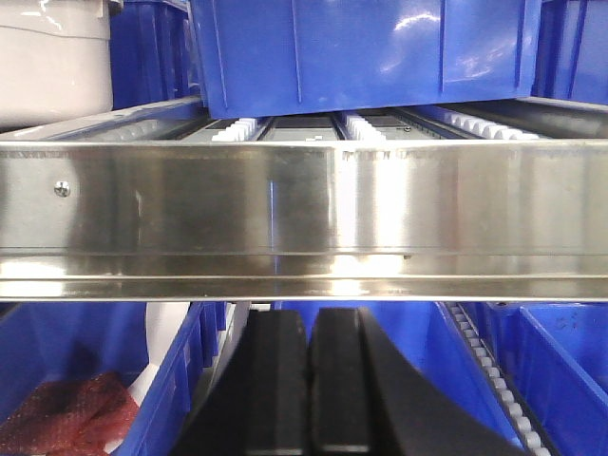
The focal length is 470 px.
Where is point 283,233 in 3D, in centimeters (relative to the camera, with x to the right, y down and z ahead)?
(-1.2, 1.2, 27.0)

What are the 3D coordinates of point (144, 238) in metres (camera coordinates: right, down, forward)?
(-0.091, 0.015, 0.269)

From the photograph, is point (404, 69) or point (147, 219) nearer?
point (147, 219)

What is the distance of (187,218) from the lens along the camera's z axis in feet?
0.871

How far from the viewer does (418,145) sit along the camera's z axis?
0.254 meters

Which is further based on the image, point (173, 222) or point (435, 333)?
point (435, 333)

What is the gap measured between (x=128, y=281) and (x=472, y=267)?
203 mm

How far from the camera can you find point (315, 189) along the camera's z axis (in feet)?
0.859

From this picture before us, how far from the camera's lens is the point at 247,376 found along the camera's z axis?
8.6cm

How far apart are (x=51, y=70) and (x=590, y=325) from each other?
0.964 meters

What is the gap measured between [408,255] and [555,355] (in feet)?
2.000

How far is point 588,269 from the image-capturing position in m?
0.274

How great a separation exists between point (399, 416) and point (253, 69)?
59.6 centimetres

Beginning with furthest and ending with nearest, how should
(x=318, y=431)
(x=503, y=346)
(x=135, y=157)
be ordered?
1. (x=503, y=346)
2. (x=135, y=157)
3. (x=318, y=431)

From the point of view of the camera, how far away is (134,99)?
76.9 cm

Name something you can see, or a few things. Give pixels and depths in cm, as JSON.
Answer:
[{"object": "tub", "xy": [52, 62], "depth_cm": 51.5}]

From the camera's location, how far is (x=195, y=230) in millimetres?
268

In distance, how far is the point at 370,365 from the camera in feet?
0.288
